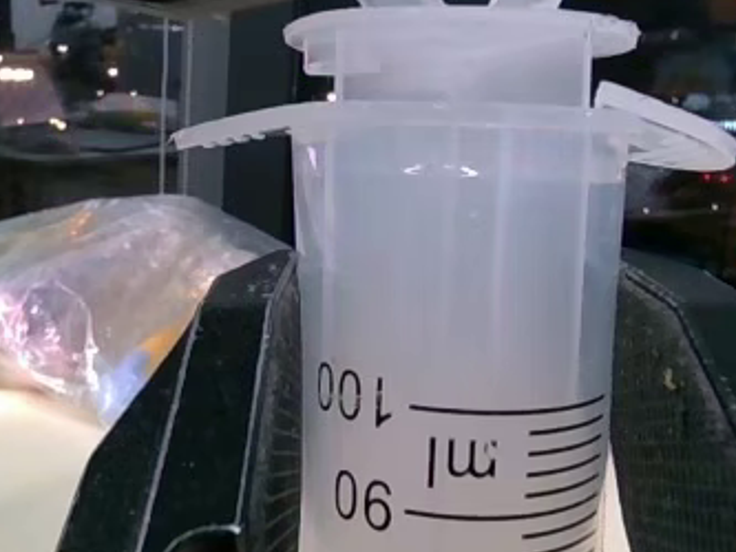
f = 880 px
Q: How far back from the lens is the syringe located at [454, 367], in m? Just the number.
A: 0.082
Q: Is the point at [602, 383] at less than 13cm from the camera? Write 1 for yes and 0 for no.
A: 1
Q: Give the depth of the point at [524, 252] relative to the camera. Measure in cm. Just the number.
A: 8.0
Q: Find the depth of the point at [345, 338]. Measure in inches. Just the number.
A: 3.4
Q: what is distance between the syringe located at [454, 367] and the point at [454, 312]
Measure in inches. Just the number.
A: 0.2
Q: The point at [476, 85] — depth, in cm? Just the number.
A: 8.2
